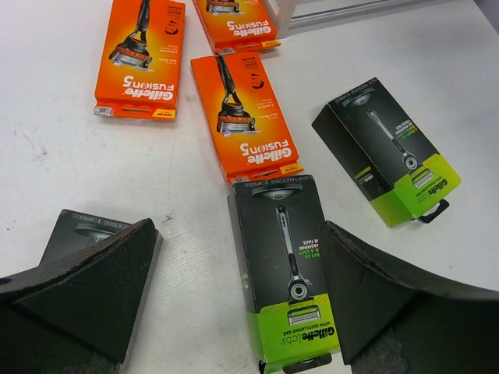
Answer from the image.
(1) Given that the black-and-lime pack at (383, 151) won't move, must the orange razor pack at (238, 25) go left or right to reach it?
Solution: right
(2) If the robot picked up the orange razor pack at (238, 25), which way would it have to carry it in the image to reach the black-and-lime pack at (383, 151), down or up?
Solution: down
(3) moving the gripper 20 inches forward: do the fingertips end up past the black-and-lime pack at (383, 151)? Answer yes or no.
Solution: yes
